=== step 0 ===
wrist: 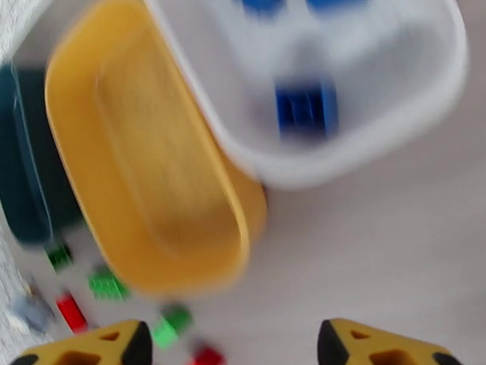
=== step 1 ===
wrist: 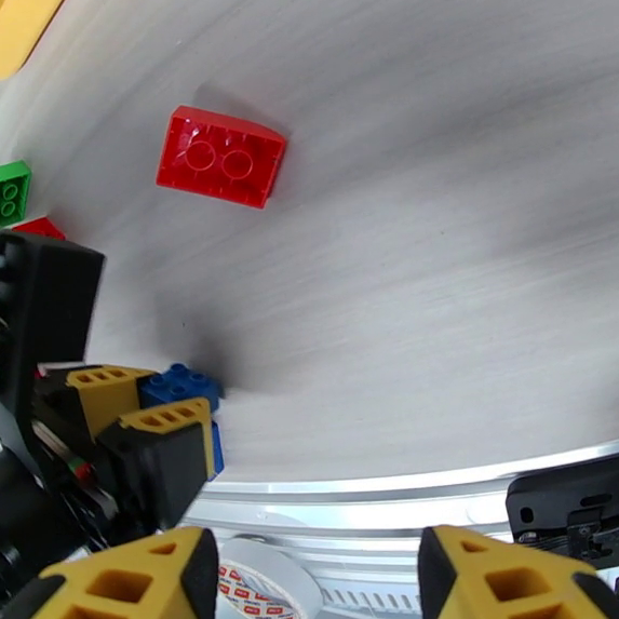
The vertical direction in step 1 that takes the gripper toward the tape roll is down.
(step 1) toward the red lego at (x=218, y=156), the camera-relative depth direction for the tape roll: closer
